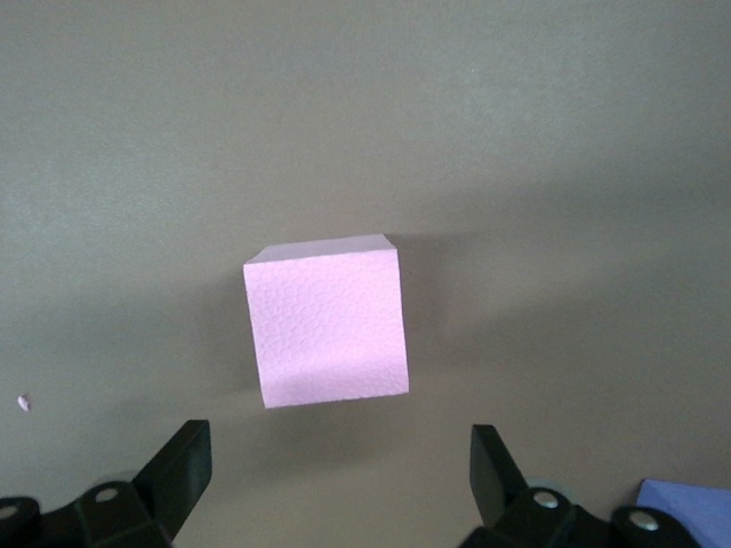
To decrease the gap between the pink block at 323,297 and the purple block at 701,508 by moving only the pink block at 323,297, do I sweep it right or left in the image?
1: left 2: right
2
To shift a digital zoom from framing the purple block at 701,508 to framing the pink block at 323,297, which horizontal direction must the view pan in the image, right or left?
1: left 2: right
1
